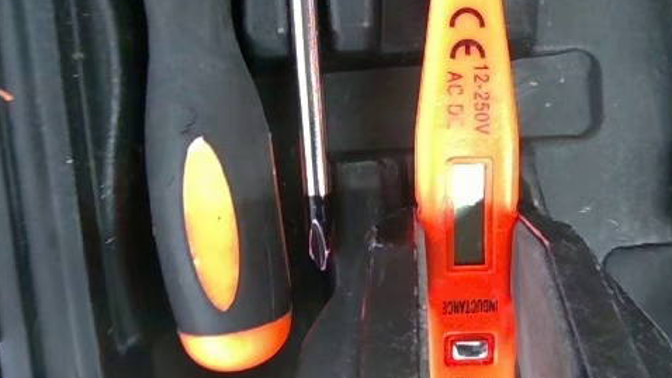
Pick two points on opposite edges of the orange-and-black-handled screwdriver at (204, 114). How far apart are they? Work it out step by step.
Physical size: about 2.1 cm
Opposite edges: (146, 122), (260, 107)
Size in the image = sqrt((260 - 146)^2 + (122 - 107)^2) = 115 px
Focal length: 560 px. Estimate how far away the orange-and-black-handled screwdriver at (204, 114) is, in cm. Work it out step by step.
Distance from the camera = focal length * physical size / size in the image = 560 * 2.1 / 115 = 10.2 cm
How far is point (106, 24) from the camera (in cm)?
10.1
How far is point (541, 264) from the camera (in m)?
0.08
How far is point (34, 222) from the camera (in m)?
0.10
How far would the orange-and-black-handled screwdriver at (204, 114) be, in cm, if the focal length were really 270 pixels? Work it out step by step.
Distance from the camera = focal length * physical size / size in the image = 270 * 2.1 / 115 = 4.9 cm
